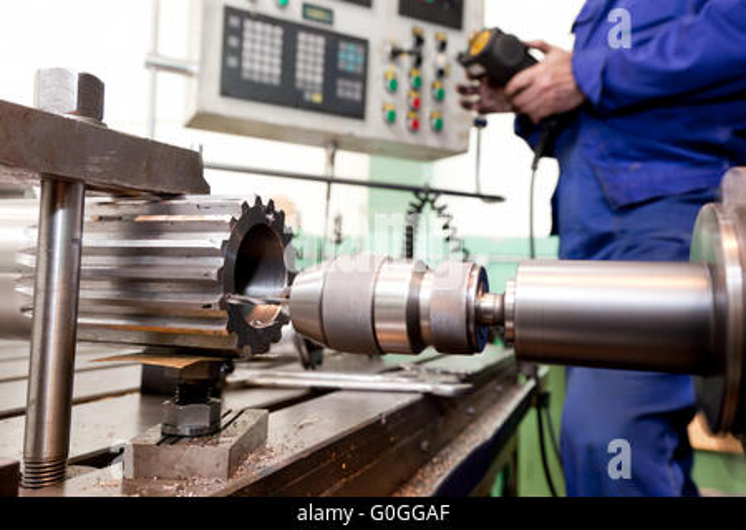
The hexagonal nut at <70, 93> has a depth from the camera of 14.8 inches.
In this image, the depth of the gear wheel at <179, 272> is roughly 15.5 inches.
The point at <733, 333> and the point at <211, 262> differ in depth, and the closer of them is the point at <733, 333>.
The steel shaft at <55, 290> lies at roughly 14.1 inches from the camera.
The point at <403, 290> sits 13.6 inches from the camera.
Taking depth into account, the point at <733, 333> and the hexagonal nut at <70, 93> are 14.1 inches apart.
